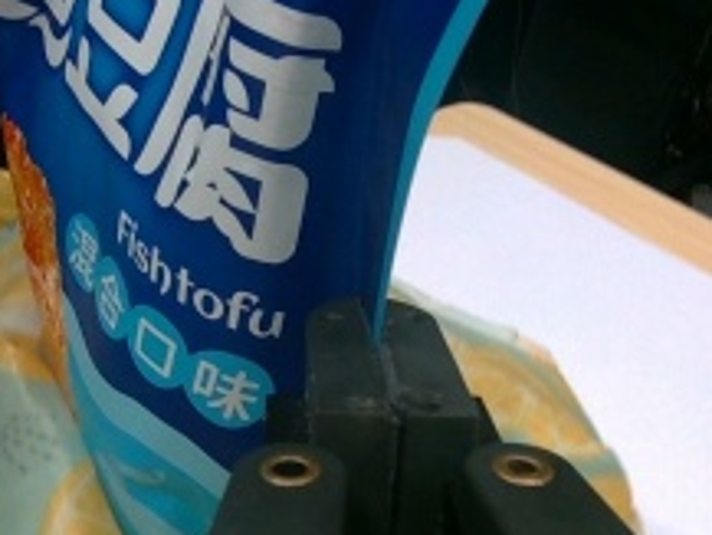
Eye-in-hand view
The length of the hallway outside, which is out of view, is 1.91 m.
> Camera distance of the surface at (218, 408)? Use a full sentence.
The surface at (218, 408) has a depth from the camera of 0.134 m.
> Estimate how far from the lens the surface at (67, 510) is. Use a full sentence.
From where the picture was taken, the surface at (67, 510) is about 0.155 m away.
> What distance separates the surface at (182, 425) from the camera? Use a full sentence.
Looking through the camera, the surface at (182, 425) is about 0.140 m away.
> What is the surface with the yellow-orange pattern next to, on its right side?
A white surface with a wood-coloured edge
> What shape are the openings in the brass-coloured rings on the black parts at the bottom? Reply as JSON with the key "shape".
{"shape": "round"}
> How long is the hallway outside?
1.91 m
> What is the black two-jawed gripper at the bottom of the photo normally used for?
Gripping and holding objects
